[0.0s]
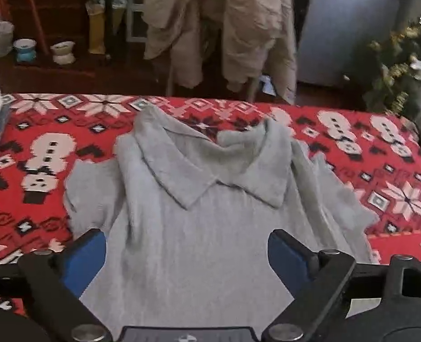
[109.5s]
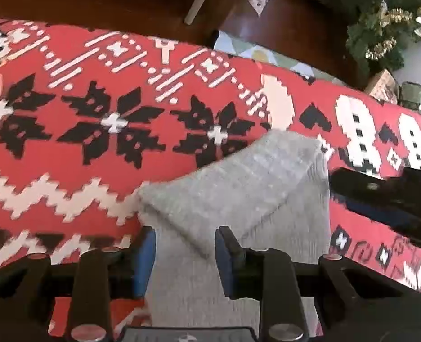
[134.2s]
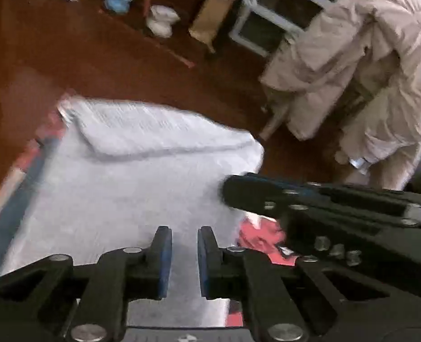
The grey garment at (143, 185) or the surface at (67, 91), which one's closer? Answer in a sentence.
The grey garment at (143, 185) is nearer the lens.

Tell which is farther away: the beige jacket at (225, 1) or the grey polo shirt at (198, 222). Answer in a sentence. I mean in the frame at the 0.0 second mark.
That would be the beige jacket.

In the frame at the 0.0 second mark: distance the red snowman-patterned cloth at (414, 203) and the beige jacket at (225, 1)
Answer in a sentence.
That's roughly 90.7 cm.

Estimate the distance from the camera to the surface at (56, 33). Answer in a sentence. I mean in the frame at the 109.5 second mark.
Its depth is about 23.0 cm.

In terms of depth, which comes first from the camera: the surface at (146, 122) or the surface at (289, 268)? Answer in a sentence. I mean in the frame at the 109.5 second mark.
That's the surface at (289, 268).

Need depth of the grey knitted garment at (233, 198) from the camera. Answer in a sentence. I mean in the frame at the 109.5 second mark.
The grey knitted garment at (233, 198) sits about 21.0 cm away.

